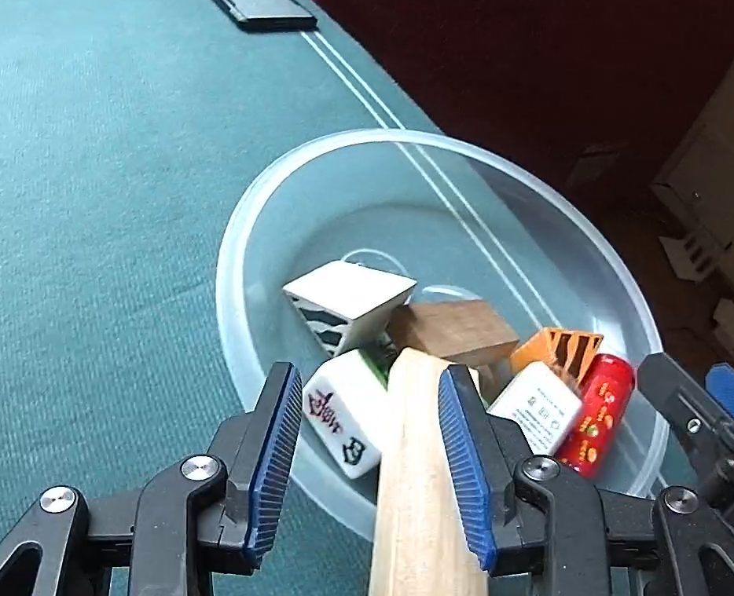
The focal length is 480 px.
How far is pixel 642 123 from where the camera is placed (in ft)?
3.730

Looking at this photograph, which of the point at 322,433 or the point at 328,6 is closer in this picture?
the point at 322,433

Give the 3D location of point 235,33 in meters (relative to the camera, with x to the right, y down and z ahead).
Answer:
(-0.107, -0.210, 0.335)

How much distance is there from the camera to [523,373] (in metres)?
0.179

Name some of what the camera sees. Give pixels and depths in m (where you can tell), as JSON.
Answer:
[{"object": "green felt table", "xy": [12, 157], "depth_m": 0.199}, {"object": "clear round plastic bowl", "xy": [611, 262]}, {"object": "white charger", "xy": [540, 408], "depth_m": 0.171}]

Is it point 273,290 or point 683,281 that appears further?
point 683,281

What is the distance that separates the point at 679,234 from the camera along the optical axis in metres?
1.691

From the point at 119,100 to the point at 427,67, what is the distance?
43.6 cm

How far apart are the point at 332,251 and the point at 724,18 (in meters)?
1.492

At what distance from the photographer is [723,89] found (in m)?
1.345

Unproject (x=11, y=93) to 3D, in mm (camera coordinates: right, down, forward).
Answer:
(-223, -121, 221)

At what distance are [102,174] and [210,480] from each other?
20.0cm

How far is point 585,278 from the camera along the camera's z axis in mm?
275

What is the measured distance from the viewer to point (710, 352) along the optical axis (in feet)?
4.526

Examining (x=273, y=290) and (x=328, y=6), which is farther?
(x=328, y=6)

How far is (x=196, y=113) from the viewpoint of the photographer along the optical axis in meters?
0.264

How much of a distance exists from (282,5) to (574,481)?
431 mm

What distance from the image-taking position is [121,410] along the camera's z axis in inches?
6.33
